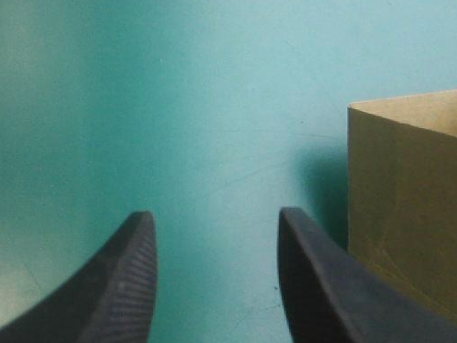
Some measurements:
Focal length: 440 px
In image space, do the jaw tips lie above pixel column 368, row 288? yes
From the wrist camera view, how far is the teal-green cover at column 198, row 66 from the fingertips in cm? 30.2 centimeters
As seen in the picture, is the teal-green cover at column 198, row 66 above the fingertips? yes
